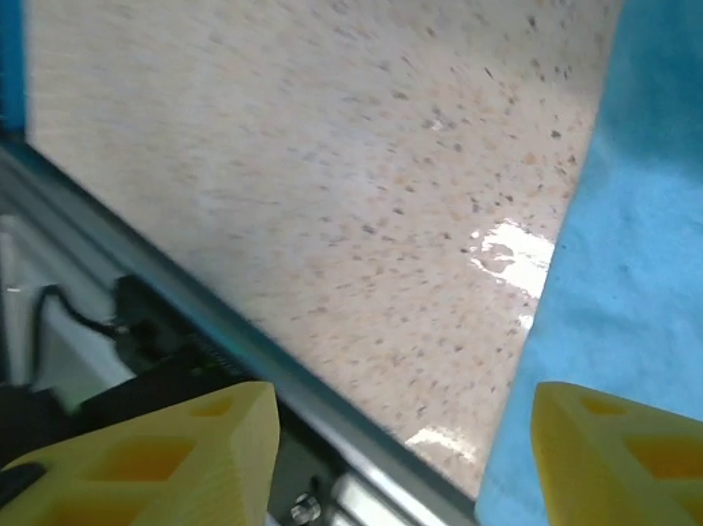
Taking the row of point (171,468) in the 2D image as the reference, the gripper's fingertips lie above it.
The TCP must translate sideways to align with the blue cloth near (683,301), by 83 millimetres right.
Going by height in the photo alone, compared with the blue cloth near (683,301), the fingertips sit lower.
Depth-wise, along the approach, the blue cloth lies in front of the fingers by 59 millimetres.
